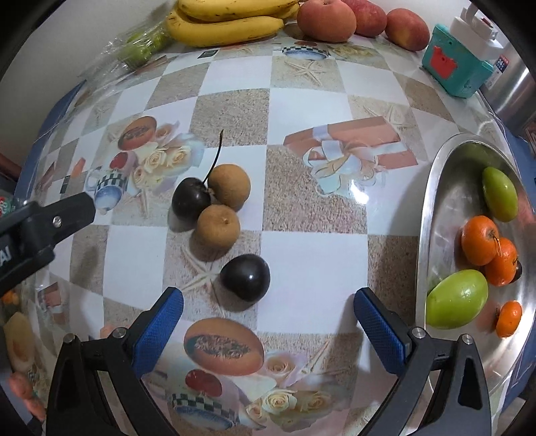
Question: Does the loose dark plum at x=245, y=277 have a width larger than 5.4 centimetres?
Answer: No

Question: Between the steel bowl at x=432, y=214 and the loose dark plum at x=245, y=277, what's the distance? Roughly is fine. Don't use digits.
Answer: Eleven centimetres

